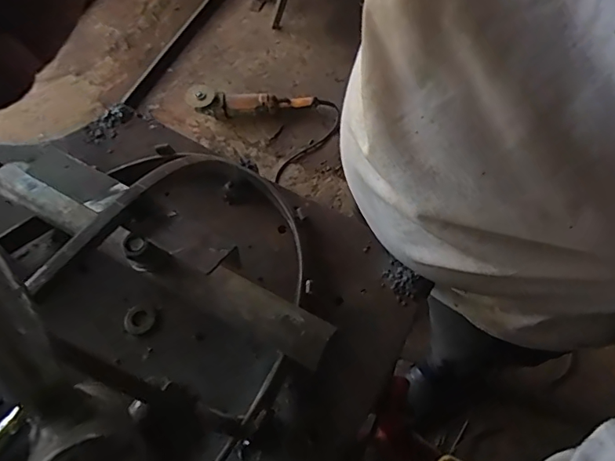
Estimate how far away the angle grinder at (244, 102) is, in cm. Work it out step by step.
Endpoints: (185, 92), (315, 105)
Real span ≈ 39.5 cm
Apparent span = √((315 - 185)² + (105 - 92)²) = 131 px
Focal length ≈ 470 px
Depth = focal length × real span / apparent span = 470 × 39.5 / 131 = 141.7 cm
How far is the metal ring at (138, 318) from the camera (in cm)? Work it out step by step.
Endpoints: (123, 320), (156, 320)
Real span ≈ 2.5 cm
Apparent span = 156 - 123 = 33 px
Depth = focal length × real span / apparent span = 470 × 2.5 / 33 = 35.6 cm
